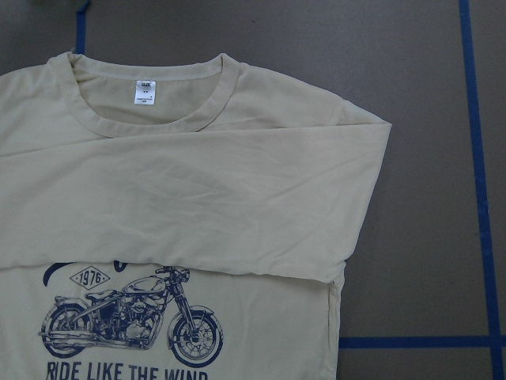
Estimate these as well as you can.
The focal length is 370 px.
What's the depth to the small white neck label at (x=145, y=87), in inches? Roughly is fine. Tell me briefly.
Its depth is about 15 inches.
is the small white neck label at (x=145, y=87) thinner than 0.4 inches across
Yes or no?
No.
